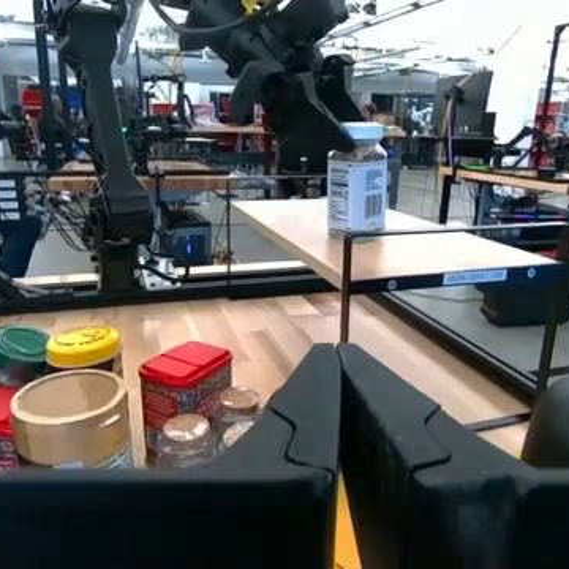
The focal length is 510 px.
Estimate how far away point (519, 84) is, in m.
3.835
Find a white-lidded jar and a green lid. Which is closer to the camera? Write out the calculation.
White-lidded jar: pixel (356, 168), depth: about 47.9 cm
Green lid: pixel (15, 342), depth: about 35.2 cm
Comparison: 35.2 < 47.9
Closer to the camera: green lid
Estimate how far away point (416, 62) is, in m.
4.206
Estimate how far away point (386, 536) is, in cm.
6.9
